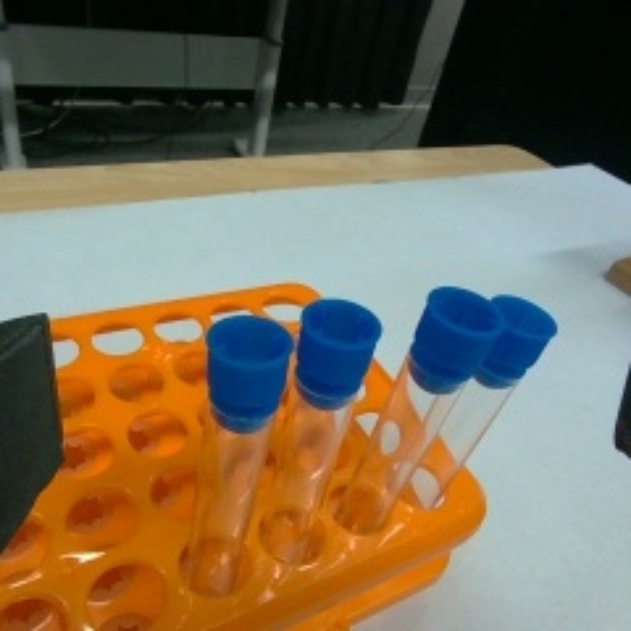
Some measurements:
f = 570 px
Q1. Suppose this photo were printed on window glass so it reads correctly from indoors. Seen from indoors, is the blue stopper at (248, 337) to the left or right of the blue-capped tube at (458, 322)?
A1. Left.

Q2. Imagine wiping the image blank with a sideways stroke beginning at the left border. Does the orange rack at (85, 574) vanish ahead of the centre point?
A2. Yes.

Q3. The arm nudges the blue-capped tube at (458, 322) directly toward the blue stopper at (248, 337). In which image direction does the blue-capped tube at (458, 322) move, right or left?
A3. Left.

